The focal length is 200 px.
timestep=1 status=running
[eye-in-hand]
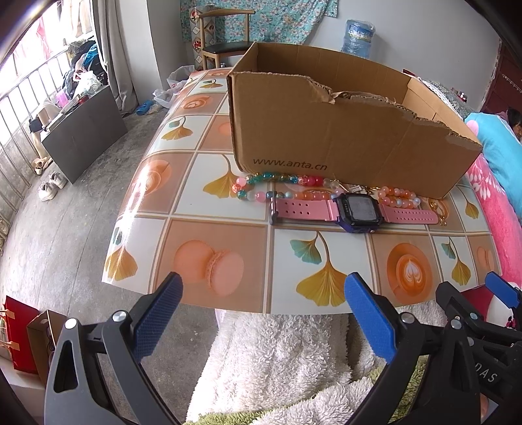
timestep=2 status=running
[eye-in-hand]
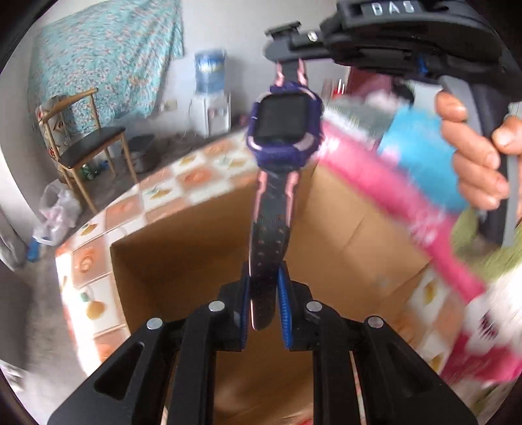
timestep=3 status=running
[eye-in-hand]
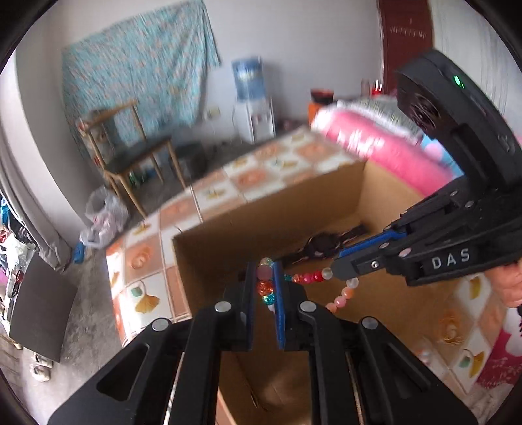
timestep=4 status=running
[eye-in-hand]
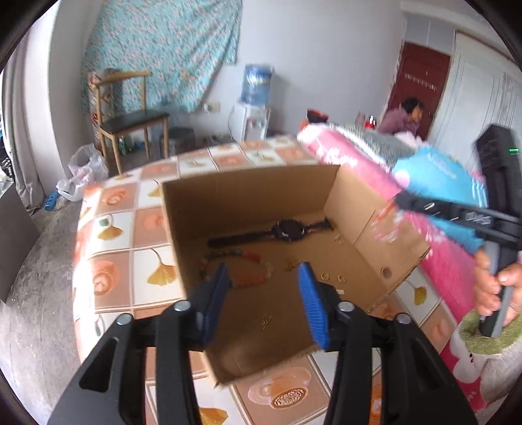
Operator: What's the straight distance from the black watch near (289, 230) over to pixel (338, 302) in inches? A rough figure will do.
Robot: about 10 inches
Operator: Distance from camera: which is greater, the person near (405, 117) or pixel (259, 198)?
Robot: the person near (405, 117)
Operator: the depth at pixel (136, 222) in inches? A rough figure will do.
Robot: about 12 inches
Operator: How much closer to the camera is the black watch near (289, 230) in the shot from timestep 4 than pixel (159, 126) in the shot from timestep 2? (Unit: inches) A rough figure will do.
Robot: 43 inches
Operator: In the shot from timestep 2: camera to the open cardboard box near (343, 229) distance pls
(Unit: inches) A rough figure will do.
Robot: about 12 inches
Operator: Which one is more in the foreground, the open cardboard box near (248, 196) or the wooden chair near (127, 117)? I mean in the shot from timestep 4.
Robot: the open cardboard box
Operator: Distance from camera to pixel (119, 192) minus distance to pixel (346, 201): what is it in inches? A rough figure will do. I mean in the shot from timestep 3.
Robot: about 33 inches
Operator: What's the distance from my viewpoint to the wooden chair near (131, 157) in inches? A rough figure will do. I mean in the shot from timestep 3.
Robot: about 36 inches
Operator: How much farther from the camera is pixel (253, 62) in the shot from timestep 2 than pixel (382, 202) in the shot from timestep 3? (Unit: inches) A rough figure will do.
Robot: 47 inches
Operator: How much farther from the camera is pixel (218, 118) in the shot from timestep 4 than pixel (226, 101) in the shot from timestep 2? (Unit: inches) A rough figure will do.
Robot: 9 inches
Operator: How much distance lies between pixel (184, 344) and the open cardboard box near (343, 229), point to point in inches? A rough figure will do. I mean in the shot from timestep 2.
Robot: about 12 inches
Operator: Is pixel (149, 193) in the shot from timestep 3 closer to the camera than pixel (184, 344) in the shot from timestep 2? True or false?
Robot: false
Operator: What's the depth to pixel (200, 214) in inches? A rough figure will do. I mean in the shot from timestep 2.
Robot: about 9 inches
